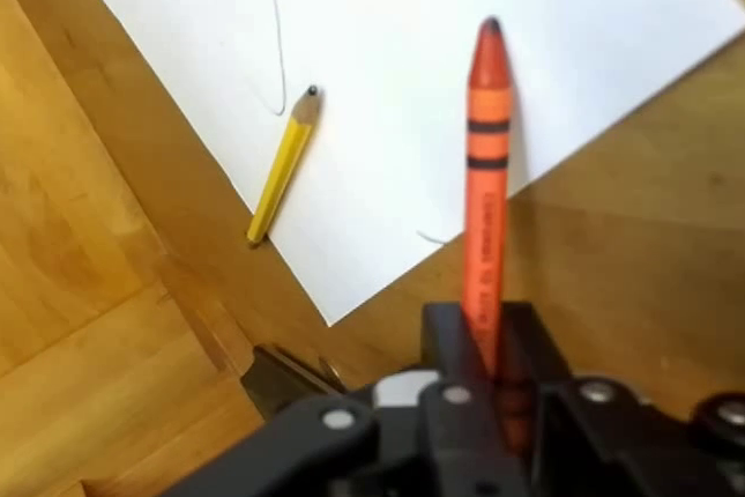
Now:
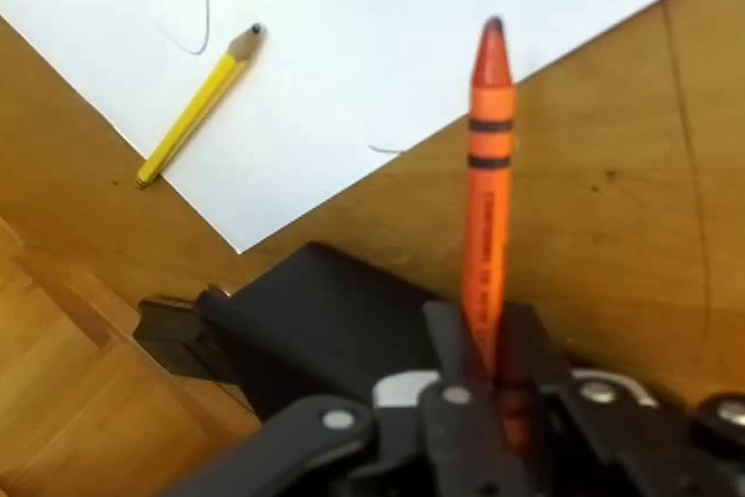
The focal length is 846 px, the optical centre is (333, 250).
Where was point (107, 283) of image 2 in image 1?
[232, 315]
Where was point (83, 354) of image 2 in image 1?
[200, 374]
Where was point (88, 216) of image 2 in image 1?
[219, 252]
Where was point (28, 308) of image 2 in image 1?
[158, 317]
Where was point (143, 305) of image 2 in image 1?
[257, 350]
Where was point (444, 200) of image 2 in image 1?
hidden
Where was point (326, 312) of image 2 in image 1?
hidden
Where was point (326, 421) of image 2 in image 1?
on the gripper
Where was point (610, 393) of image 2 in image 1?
on the gripper
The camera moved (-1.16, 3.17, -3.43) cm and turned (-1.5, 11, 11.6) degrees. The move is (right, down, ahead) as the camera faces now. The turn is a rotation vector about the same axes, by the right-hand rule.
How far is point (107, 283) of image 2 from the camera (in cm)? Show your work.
Match in image 1: (232, 315)
Lens distortion: small
With the camera's turn undone = (232, 315) rotated by (1.5, -11, -11.6) degrees = (77, 332)
Disparity in y = 332 - 283 = 49 px
Pixels from centre = 332 - 250 = 82 px
Depth = (focal length * move down - pixels from centre * move ahead) / disparity = (846 * 3.17 - 82 * (-3.43)) / 49 = (2681.82 - (-281.26)) / 49 = 2963.08 / 49 = 60.5 cm
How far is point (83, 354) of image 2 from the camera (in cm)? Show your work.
Match in image 1: (200, 374)
Lens distortion: small
With the camera's turn undone = (200, 374) rotated by (1.5, -11, -11.6) degrees = (56, 399)
Disparity in y = 399 - 354 = 45 px
Pixels from centre = 399 - 250 = 149 px
Depth = (focal length * move down - pixels from centre * move ahead) / disparity = (846 * 3.17 - 149 * (-3.43)) / 45 = (2681.82 - (-511.07)) / 45 = 3192.89 / 45 = 71.0 cm
